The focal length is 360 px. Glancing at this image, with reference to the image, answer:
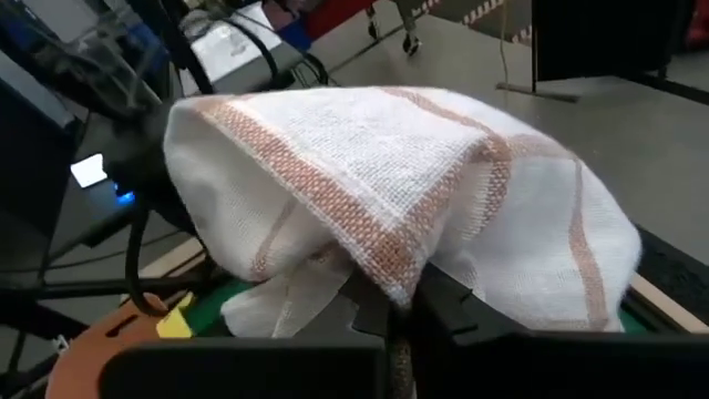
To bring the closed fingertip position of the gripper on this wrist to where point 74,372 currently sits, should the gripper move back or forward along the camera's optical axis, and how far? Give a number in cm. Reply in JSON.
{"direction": "forward", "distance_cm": 40.9}

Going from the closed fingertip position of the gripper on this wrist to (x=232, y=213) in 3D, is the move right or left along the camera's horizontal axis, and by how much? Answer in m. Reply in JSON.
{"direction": "left", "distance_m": 0.053}

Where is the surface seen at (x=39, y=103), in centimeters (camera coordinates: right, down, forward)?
(-319.6, -98.6, 355.6)

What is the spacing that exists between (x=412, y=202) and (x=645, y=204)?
5.531ft

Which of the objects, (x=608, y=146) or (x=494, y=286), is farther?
(x=608, y=146)

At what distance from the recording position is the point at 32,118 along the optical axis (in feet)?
10.892

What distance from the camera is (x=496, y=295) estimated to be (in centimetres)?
11.3

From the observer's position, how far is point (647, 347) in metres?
0.035

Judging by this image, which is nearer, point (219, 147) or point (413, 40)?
point (219, 147)

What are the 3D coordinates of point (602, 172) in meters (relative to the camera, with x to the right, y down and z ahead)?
(1.041, -0.128, 1.525)

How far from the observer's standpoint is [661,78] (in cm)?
173.8

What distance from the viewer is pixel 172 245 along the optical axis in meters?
0.828

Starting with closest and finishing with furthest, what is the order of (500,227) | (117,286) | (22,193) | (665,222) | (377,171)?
(377,171), (500,227), (117,286), (665,222), (22,193)

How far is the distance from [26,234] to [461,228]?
13.957 feet

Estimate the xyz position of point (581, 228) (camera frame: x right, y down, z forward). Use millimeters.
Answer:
(79, 9, 126)

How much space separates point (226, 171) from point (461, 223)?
0.076 meters

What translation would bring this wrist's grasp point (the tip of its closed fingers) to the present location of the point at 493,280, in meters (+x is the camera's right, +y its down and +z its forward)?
(0.032, 0.006, 0.005)

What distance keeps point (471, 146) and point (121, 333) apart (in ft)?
2.201

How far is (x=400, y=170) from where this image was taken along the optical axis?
3.64 inches

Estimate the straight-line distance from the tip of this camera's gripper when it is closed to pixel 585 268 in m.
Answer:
0.067

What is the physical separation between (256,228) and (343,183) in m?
0.042

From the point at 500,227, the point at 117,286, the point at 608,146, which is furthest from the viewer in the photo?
the point at 608,146

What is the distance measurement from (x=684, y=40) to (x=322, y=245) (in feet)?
8.239

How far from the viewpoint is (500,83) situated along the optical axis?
2147mm

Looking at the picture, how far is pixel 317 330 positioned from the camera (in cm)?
6.0

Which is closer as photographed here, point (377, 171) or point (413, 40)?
point (377, 171)

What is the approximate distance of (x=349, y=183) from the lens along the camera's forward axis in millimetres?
88
